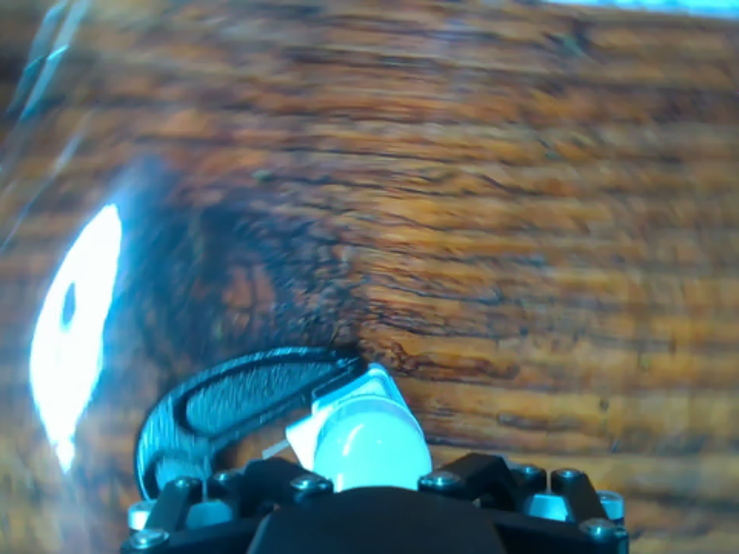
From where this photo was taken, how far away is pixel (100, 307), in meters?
0.383 meters.
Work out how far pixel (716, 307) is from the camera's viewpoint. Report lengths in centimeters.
38.9 centimeters.
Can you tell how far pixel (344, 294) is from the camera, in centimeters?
38.7 centimeters.
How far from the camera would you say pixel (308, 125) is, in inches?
15.1 inches.
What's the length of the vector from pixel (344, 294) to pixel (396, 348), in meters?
0.042 meters.
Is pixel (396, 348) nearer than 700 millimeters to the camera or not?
Yes.
